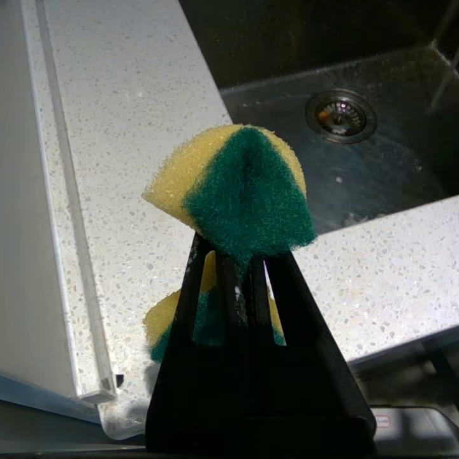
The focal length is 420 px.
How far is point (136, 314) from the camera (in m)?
0.307
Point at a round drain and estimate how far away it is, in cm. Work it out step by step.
Position in the image: (341, 118)
Opposite edges: (306, 116), (375, 116)
Size in the image = 375 - 306 = 69 px
Actual size ≈ 11.8 cm
Distance from the camera = focal length * actual size / size in the image = 420 * 11.8 / 69 = 71.8 cm
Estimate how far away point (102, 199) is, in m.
0.359
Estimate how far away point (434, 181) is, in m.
0.632
